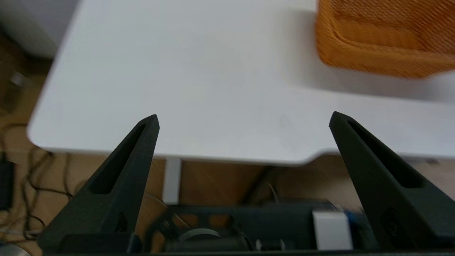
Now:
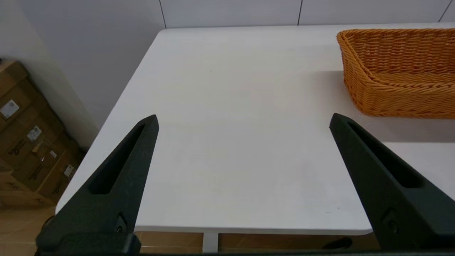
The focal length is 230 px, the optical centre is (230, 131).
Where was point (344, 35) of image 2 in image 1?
out of view
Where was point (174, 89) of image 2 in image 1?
[140, 11]
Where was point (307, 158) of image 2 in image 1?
[265, 101]
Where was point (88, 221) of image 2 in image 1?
on the gripper
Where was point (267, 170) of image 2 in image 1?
[229, 109]
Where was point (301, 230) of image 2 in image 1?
[250, 160]
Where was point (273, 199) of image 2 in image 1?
[231, 135]
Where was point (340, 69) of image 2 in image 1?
[312, 8]
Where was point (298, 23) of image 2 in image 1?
out of view
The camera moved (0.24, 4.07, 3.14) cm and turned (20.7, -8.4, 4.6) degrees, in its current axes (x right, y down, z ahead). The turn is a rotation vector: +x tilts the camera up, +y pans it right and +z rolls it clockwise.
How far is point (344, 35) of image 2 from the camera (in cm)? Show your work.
Match in image 1: out of view, so can't triangulate
Depth ~ 43.0 cm
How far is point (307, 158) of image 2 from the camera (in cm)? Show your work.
Match in image 1: (265, 101)
Lens distortion: small
Without the rotation = (265, 101) rotated by (-20.7, 8.4, -4.6) degrees = (303, 181)
Shift in y = 181 - 158 = 23 px
Pixels from centre = 181 - 131 = 50 px
Depth = (focal length * move down - pixels from centre * move ahead) / shift = (230 * 4.07 - 50 * 3.14) / 23 = (936.1 - 157) / 23 = 779.1 / 23 = 33.9 cm
